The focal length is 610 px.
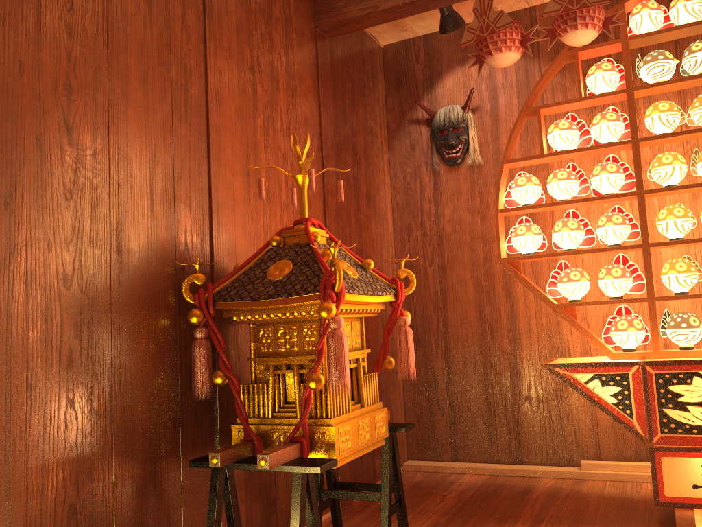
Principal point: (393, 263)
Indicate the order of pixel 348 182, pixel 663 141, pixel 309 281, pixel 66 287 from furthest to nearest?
1. pixel 348 182
2. pixel 663 141
3. pixel 309 281
4. pixel 66 287

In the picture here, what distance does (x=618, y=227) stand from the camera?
252 centimetres

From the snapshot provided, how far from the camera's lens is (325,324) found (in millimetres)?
1926

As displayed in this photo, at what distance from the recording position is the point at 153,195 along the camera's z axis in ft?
6.24

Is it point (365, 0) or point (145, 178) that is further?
point (365, 0)

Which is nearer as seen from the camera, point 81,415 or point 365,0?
point 81,415

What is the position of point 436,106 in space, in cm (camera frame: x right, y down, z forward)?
(25, -93, 358)

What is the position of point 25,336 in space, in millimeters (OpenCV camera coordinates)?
(-892, 177, 1468)

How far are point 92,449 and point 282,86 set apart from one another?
5.48ft

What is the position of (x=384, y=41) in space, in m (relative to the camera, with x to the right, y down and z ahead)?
(-0.06, -1.35, 3.70)

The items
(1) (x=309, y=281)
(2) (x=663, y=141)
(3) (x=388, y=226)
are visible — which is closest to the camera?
(1) (x=309, y=281)

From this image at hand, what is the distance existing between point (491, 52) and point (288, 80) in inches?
35.2

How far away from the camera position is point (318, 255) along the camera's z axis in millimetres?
1898

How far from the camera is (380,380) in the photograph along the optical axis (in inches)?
129

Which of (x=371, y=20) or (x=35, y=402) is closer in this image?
(x=35, y=402)

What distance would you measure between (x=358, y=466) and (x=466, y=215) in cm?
148

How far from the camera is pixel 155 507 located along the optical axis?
1793 millimetres

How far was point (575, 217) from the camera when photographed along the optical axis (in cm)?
272

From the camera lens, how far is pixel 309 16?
2.94 metres

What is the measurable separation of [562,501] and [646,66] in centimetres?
190

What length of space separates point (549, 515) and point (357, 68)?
2.45 m

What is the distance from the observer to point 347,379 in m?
1.72

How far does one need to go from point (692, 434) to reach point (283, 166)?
1.93 m
